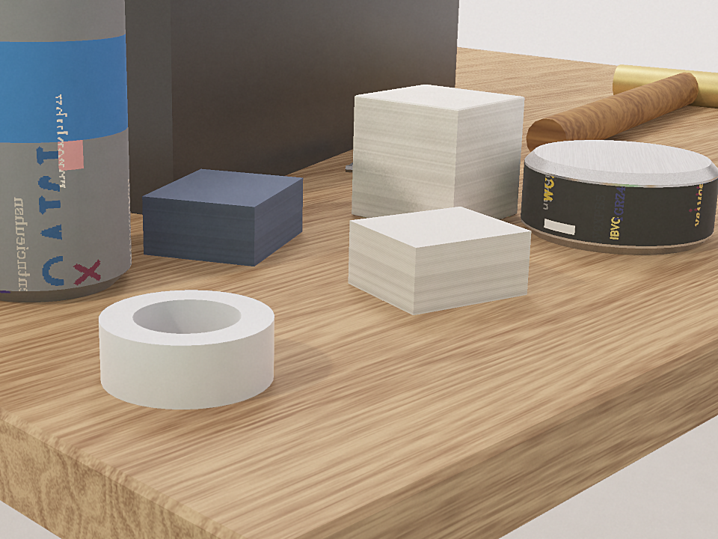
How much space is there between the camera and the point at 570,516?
211.3cm

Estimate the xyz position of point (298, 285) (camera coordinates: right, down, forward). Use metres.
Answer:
(-0.023, 0.006, 0.457)

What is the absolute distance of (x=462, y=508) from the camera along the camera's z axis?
315 mm

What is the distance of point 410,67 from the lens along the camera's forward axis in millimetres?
794

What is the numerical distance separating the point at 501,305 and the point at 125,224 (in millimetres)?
140

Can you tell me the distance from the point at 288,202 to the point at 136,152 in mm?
84

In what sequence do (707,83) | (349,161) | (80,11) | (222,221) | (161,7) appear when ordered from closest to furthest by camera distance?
(80,11) < (222,221) < (161,7) < (349,161) < (707,83)

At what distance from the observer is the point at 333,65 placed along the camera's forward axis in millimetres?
684

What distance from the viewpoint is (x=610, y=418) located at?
36.4 cm

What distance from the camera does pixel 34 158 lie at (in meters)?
0.409

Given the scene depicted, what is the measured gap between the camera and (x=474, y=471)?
1.036 feet

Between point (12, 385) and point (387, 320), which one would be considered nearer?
point (12, 385)

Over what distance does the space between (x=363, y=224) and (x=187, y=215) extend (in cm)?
7.7

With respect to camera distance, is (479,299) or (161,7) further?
(161,7)

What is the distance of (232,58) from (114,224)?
169 millimetres

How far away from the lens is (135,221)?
0.543 meters

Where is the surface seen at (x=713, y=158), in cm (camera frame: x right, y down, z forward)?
(21.2, -6.7, 72.8)

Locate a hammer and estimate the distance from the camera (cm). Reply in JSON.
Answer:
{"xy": [628, 104], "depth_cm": 78.8}
